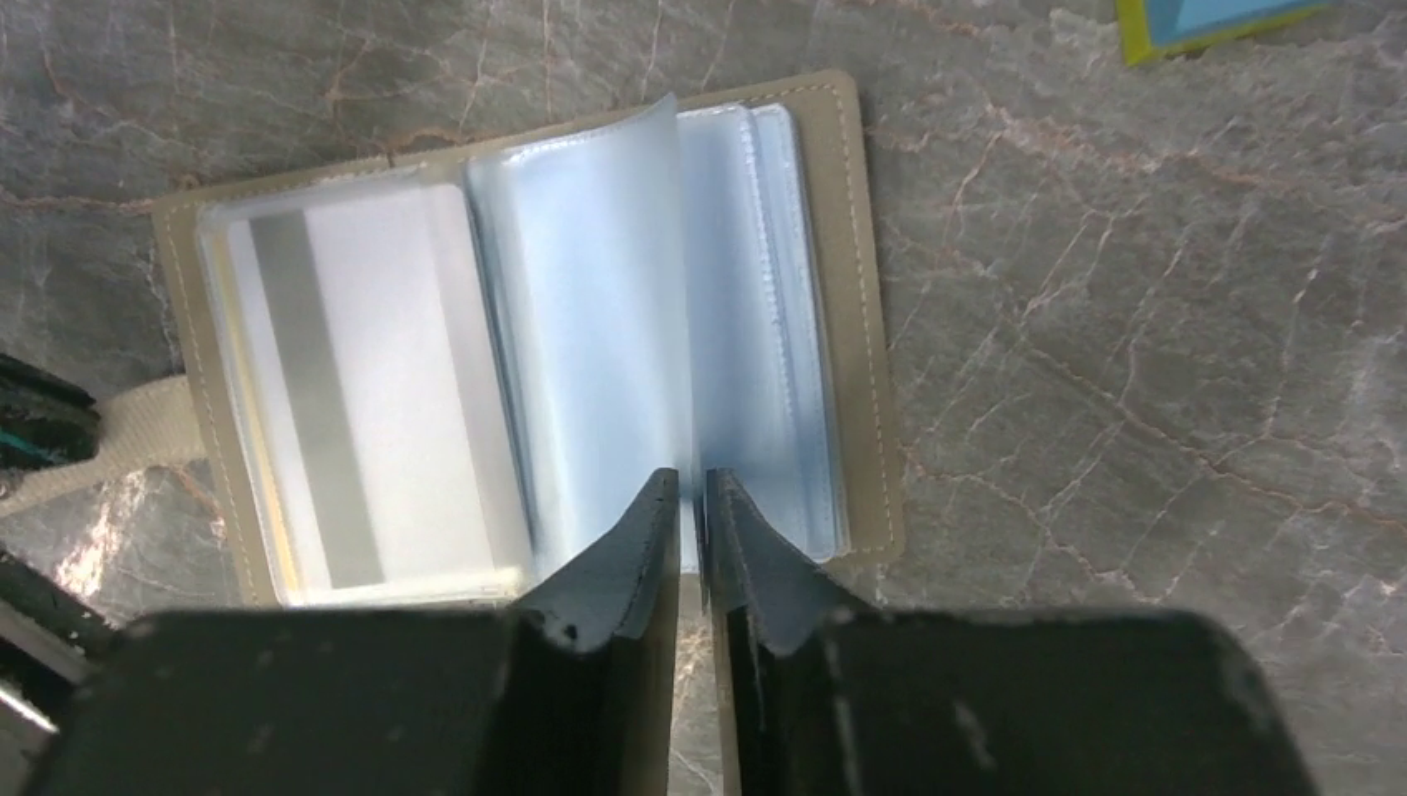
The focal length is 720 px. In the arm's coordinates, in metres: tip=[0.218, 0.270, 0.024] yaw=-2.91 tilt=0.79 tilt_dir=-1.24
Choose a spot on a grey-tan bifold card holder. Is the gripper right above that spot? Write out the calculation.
Grey-tan bifold card holder: at (515, 319)
Going straight down, the gripper lands at: (701, 469)
Error right in the image ≈ -0.040 m
Error up in the image ≈ 0.034 m
Image right, in the arm's axes = (cos(yaw), sin(yaw)) = (cos(-2.91), sin(-2.91)) = (-0.973, -0.230)
Image up, in the arm's axes = (-sin(yaw), cos(yaw)) = (0.230, -0.973)
Move = error right × image right + error up × image up = -0.040 × (-0.973, -0.230) + 0.034 × (0.230, -0.973) = (0.047, -0.024) m
Target = tip + move = (0.218, 0.270) + (0.047, -0.024) = (0.265, 0.246) m
Distance to move = √(0.047² + (-0.024)²) = 0.053 m
Lined up (within 0.02 m)? 0.053 ≥ 0.02, so no
